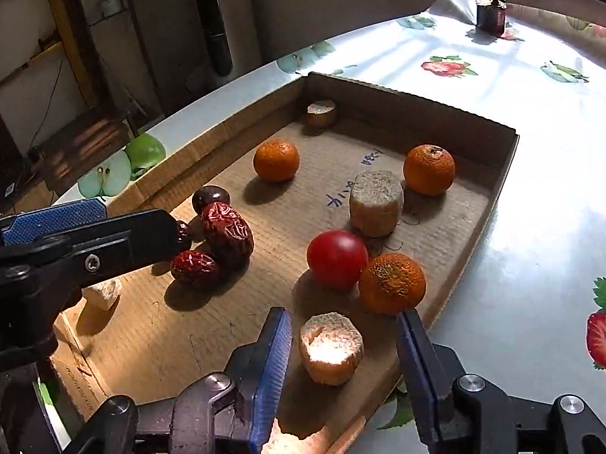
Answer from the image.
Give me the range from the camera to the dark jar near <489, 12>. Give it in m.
About 0.487 m from the camera.
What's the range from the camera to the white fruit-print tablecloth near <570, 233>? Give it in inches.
I'd say 7.8 in.
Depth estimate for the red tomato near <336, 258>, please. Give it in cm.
16.9 cm, roughly.
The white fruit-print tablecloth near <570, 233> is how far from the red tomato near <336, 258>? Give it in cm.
Around 16.4 cm, point to point.
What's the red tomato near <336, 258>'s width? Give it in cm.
Around 3.1 cm, I'd say.
